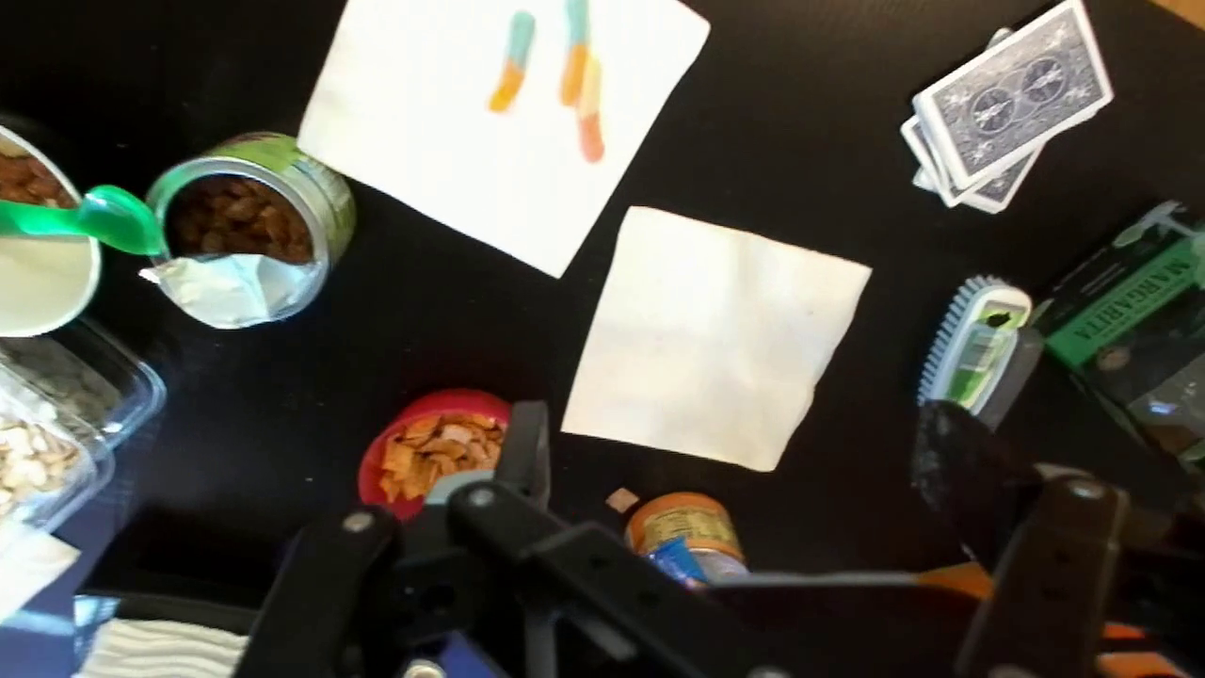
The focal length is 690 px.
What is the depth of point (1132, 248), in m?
0.44
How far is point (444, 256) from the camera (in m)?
0.42
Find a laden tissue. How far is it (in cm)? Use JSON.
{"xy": [498, 169], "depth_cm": 39.6}
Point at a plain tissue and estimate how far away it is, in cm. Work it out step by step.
Pixel: (715, 339)
Opposite edges: (594, 314), (820, 378)
Apparent size = √((820 − 594)² + (378 − 314)²) = 235 px
Real size ≈ 16.8 cm
Depth = focal length × real size / apparent size = 690 × 16.8 / 235 = 49.3 cm
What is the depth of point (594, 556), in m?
0.09
